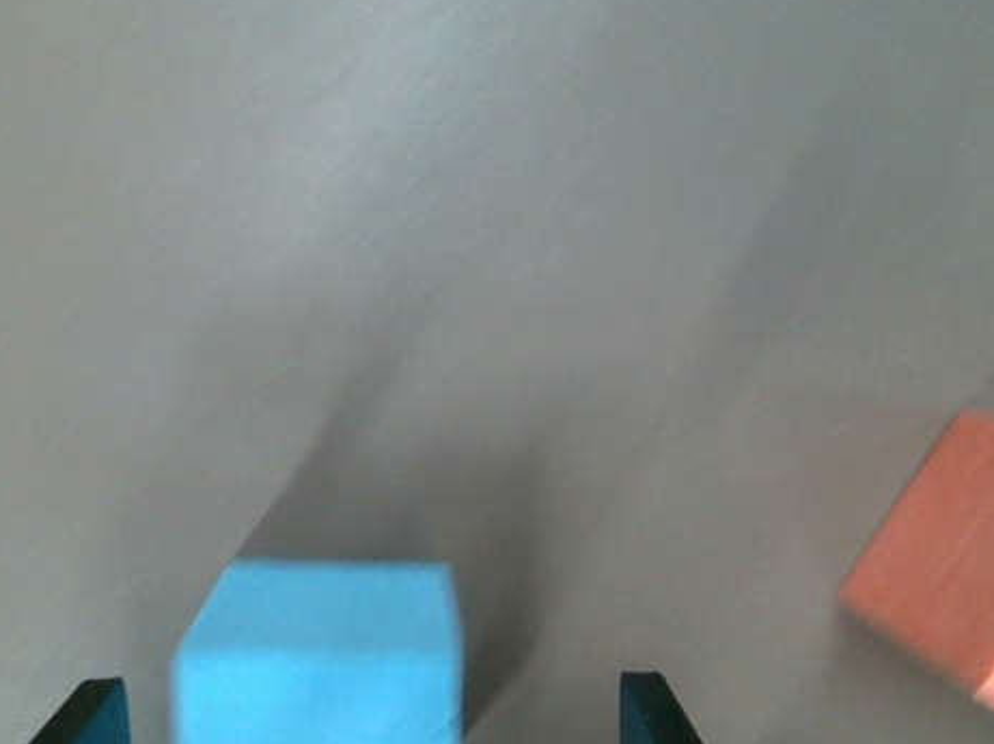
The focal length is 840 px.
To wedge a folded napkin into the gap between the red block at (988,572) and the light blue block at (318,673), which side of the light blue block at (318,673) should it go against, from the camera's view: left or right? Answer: right
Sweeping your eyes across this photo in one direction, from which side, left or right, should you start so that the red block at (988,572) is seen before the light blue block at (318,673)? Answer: right
